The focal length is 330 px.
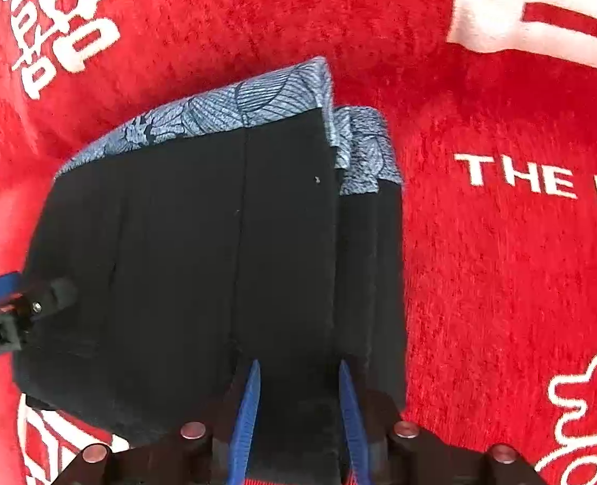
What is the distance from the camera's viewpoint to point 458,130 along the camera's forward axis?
0.204 m

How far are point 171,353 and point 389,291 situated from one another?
100 millimetres

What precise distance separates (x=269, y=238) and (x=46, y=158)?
349 mm

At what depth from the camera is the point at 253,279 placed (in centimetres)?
13.5

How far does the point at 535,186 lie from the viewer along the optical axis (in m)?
0.177

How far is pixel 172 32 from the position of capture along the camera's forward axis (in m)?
0.171

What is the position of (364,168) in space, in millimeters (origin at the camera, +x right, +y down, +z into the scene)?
(32, -36, 158)

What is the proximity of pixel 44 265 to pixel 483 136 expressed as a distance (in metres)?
0.321

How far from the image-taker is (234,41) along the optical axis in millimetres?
180

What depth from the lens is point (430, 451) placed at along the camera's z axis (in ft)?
0.199

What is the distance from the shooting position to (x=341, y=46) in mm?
176

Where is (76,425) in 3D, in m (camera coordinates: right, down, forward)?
(-0.182, 0.141, 0.194)

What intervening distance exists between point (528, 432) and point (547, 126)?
208 mm

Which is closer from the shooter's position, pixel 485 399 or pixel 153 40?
pixel 485 399

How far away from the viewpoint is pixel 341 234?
5.60 inches

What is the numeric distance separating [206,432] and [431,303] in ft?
0.450

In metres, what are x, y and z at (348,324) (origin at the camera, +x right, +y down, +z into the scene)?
(0.020, 0.031, 0.126)

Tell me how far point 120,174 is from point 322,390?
16.9 centimetres

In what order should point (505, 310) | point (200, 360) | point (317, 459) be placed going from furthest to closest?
point (505, 310), point (200, 360), point (317, 459)

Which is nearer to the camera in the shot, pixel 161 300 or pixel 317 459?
pixel 317 459

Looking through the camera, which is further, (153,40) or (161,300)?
(153,40)

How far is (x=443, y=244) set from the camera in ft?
0.590

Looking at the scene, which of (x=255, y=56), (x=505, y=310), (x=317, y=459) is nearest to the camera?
(x=317, y=459)
